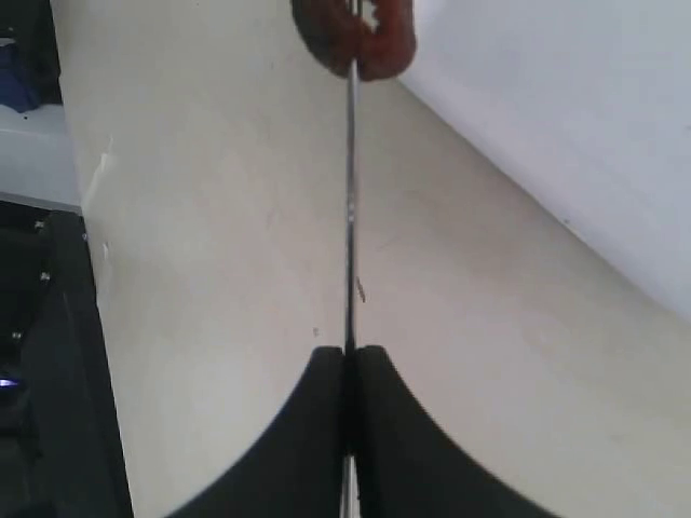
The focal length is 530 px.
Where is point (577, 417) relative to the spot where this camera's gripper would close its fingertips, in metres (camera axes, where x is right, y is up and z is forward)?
(0.065, -0.017, 0.032)

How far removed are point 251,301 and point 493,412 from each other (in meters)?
0.146

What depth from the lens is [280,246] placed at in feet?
0.884

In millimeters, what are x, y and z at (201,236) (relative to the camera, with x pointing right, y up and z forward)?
(-88, 1, 329)

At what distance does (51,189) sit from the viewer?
1.141 meters

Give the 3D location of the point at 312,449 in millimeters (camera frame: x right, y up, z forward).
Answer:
(-4, -30, 77)

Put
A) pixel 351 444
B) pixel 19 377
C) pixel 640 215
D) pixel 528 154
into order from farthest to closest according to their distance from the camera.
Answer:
pixel 19 377 > pixel 528 154 > pixel 640 215 > pixel 351 444

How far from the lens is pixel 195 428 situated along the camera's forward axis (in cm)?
28.9

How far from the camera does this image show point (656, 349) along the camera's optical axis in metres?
0.141

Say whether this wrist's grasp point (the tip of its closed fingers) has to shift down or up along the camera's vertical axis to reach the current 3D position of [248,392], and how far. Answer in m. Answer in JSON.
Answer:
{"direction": "down", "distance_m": 0.042}

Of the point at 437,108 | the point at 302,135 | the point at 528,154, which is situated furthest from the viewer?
the point at 302,135

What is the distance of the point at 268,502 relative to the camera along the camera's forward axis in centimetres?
6.3

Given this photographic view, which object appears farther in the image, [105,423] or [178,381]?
[105,423]

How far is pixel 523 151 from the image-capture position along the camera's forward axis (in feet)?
0.593

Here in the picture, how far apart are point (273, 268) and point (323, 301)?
1.71 inches

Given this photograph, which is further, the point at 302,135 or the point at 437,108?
the point at 302,135

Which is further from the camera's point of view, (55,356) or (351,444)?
(55,356)

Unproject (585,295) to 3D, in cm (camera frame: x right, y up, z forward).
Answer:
(7.1, -1.7, 15.7)

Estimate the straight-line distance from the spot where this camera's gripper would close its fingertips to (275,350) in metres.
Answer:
0.141

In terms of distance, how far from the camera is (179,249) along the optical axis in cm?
34.6

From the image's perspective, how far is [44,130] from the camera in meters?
1.075

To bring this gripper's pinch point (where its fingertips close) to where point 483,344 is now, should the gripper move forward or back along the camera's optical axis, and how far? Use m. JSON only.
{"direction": "forward", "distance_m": 0.058}

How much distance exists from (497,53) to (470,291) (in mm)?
89

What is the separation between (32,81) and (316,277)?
1.042 m

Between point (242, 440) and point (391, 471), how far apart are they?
0.680 ft

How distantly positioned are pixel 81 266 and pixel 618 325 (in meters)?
0.404

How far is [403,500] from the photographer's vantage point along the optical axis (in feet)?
0.208
